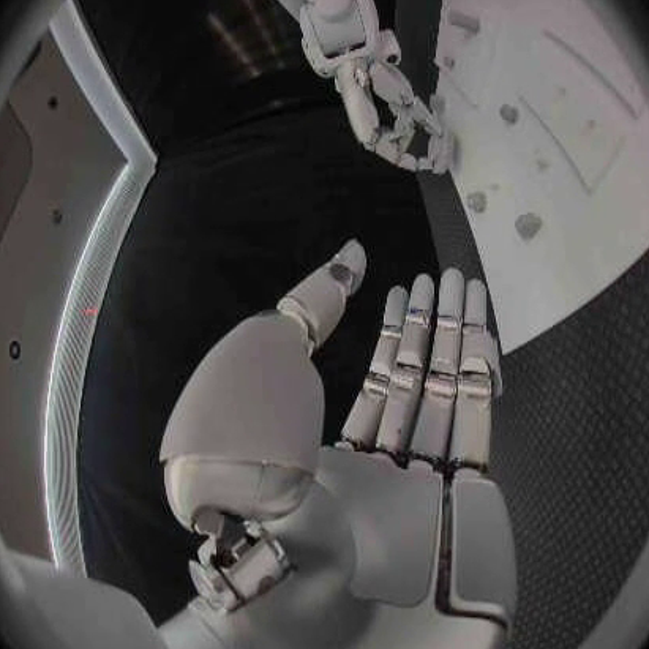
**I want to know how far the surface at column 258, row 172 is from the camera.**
105.2 centimeters

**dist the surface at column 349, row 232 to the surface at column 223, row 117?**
140.3 centimeters

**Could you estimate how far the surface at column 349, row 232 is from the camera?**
81.4 centimeters

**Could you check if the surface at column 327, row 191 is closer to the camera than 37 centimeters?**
No

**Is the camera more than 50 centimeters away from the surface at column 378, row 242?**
Yes

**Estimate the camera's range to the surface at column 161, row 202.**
112.6 centimeters

